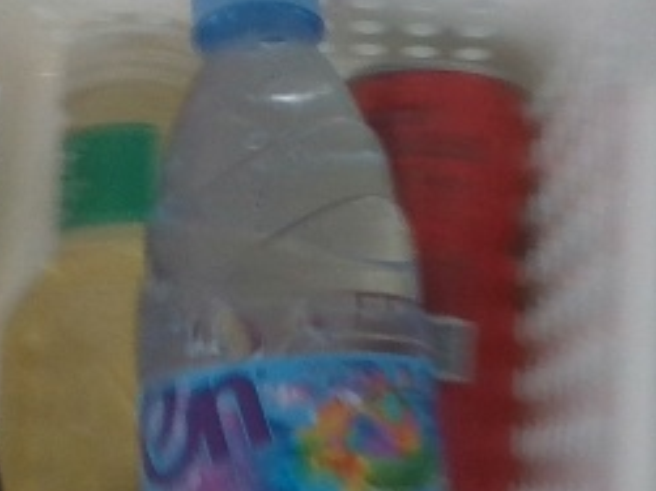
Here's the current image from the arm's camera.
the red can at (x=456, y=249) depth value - 30 cm
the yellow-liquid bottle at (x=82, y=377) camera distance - 30 cm
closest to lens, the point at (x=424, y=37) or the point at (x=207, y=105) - The point at (x=207, y=105)
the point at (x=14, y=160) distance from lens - 36 cm
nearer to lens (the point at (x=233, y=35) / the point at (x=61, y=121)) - The point at (x=233, y=35)
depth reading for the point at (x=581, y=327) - 25 cm
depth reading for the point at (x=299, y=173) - 25 cm
